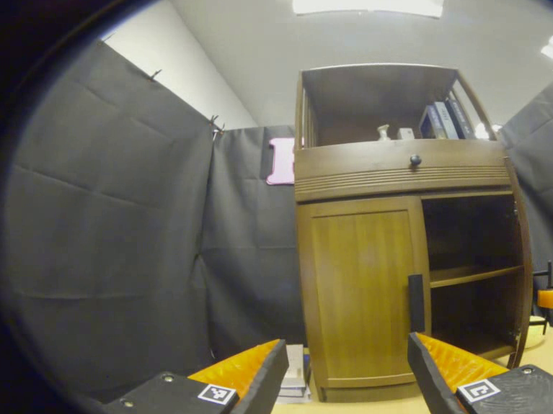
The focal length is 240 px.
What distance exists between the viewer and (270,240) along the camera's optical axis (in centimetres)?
122.3

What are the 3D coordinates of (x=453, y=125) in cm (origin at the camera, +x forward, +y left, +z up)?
(59.7, -59.4, 36.1)

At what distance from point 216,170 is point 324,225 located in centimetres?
110.3

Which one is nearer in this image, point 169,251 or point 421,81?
point 421,81

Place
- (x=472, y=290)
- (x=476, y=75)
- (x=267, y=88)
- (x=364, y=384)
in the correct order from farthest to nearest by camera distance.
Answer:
(x=267, y=88), (x=476, y=75), (x=472, y=290), (x=364, y=384)

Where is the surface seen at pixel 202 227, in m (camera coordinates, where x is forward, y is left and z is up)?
(1.289, 0.436, -0.124)

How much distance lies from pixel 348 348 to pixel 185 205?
3.619 ft

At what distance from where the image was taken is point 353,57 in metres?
1.721

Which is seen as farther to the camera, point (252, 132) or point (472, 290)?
point (252, 132)

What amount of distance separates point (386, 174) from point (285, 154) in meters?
1.028

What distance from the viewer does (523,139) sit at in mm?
728

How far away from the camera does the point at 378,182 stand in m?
0.502

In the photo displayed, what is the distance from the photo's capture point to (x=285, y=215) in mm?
1273

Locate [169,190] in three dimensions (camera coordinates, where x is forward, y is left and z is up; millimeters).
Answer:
(1143, 582, 110)

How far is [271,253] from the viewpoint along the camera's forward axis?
119.6 cm

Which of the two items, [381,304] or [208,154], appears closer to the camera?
[381,304]

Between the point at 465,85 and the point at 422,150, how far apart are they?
47.2cm

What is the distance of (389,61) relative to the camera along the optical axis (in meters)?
1.625

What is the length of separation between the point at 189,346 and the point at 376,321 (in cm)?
93.5

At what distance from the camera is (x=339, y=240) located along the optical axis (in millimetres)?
497

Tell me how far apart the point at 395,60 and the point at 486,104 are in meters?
1.120

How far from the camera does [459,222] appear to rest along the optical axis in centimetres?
67.3

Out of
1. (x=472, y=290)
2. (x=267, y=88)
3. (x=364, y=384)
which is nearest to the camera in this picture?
(x=364, y=384)
